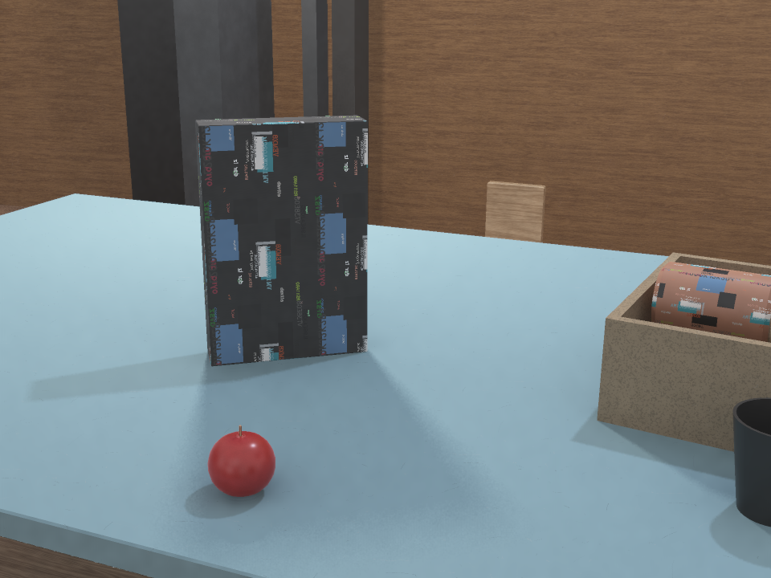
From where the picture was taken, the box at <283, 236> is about 115.4cm away.
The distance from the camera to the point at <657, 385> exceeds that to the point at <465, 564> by 21.5cm.
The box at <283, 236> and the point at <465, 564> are 51.0cm apart.
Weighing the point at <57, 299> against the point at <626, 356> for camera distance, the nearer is the point at <626, 356>.
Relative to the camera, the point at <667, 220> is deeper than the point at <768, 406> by 300.7cm.
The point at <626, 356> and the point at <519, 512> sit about 23.8cm from each other.
